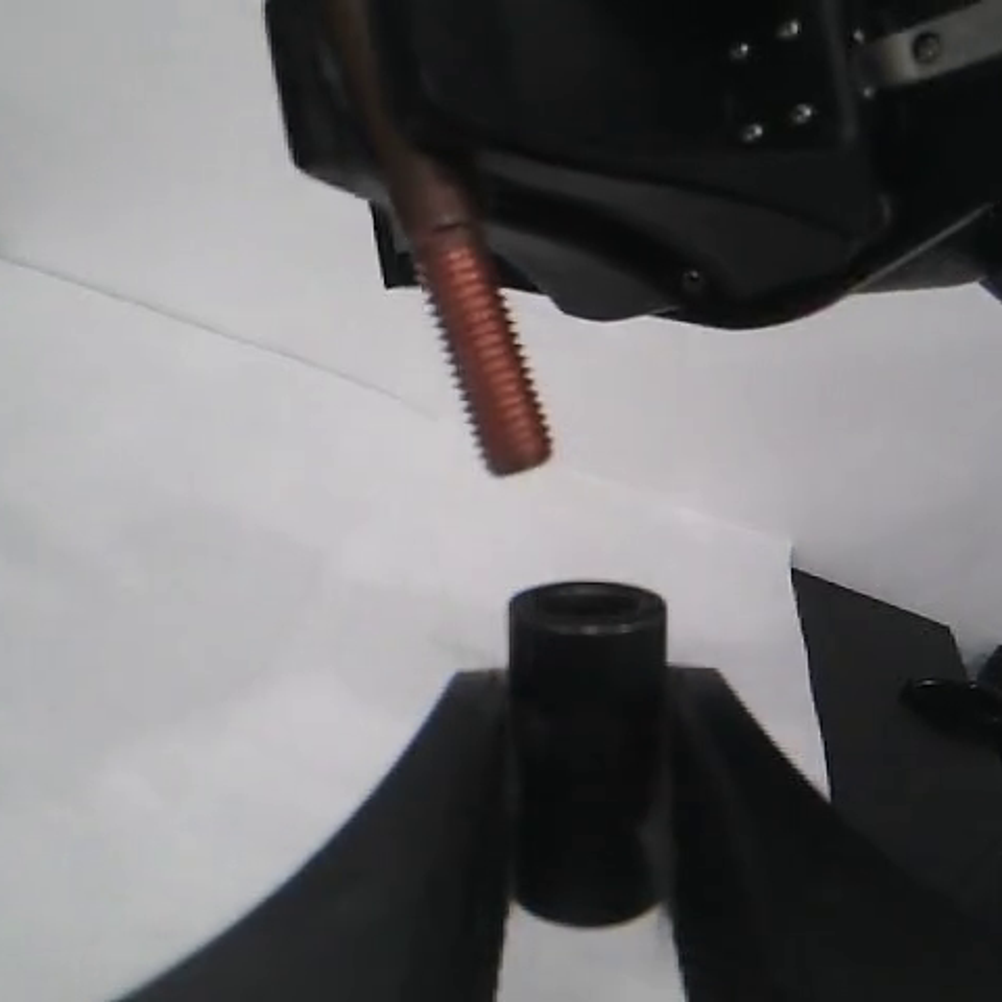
- how long the black sleeve located at [589, 689] is?
(1) 35 millimetres
(2) 16 millimetres
- 1
- Which sits in front relative to the camera, the black sleeve located at [589, 689] or the copper bolt located at [487, 355]?
(1) the black sleeve
(2) the copper bolt
- 1
- Edge to edge, how wide is the black sleeve located at [589, 689]?
- 15 millimetres
